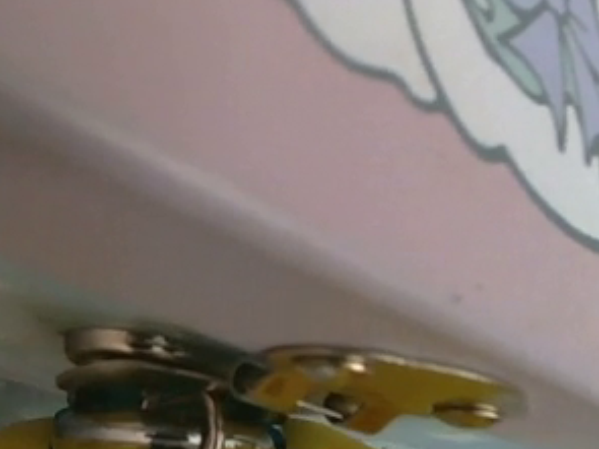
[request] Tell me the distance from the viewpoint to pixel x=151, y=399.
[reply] 3.1 inches from the camera.
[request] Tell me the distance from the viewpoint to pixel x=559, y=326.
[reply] 2.8 inches from the camera.
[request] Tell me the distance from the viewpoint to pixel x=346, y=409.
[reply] 3.1 inches from the camera.
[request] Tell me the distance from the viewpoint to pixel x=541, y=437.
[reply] 3.8 inches from the camera.
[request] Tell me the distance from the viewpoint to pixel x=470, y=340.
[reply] 2.5 inches from the camera.
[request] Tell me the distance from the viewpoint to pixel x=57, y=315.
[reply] 2.9 inches from the camera.
